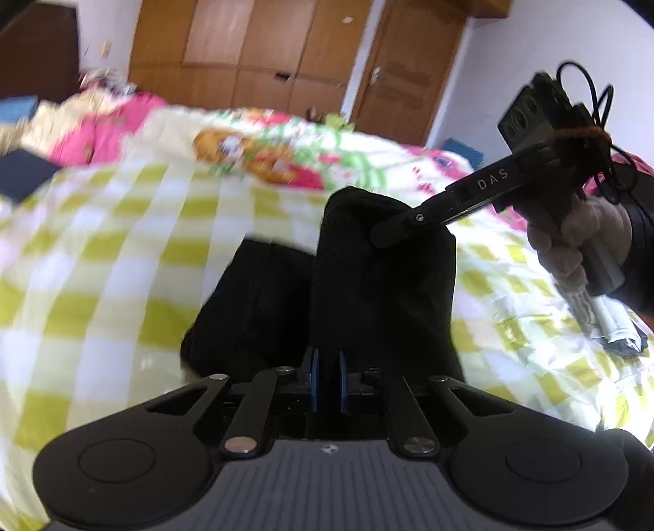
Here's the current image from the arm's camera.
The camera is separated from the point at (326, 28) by 1568 millimetres.
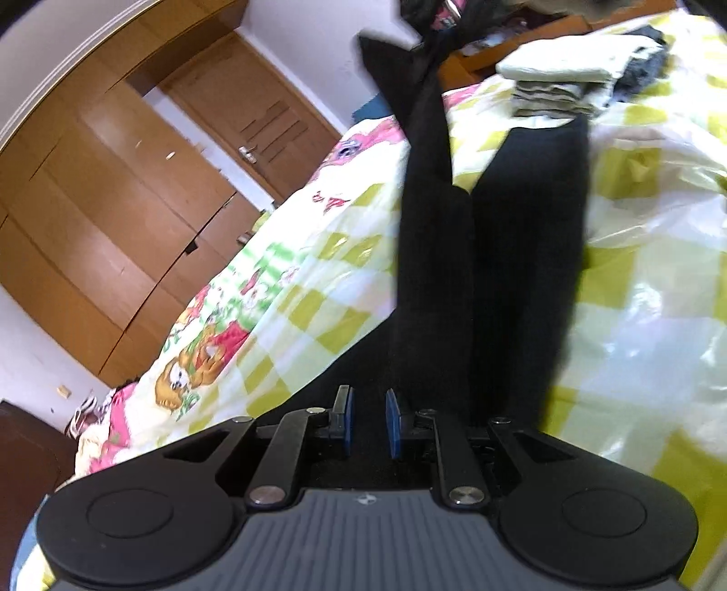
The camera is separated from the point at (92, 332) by 1696 millimetres.
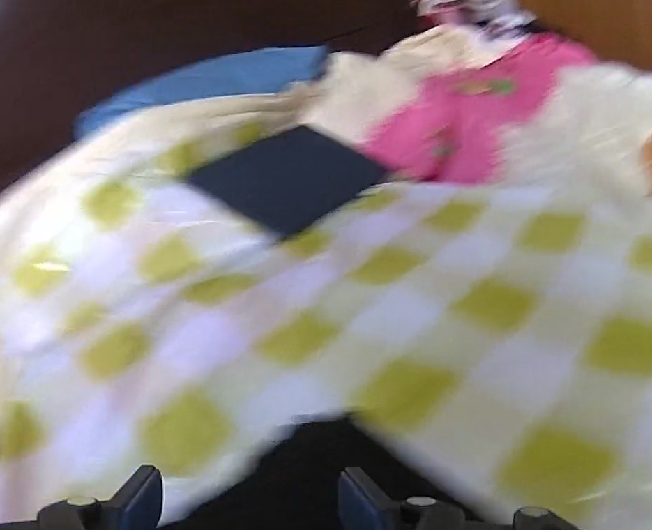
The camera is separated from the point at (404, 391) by 315 millimetres.
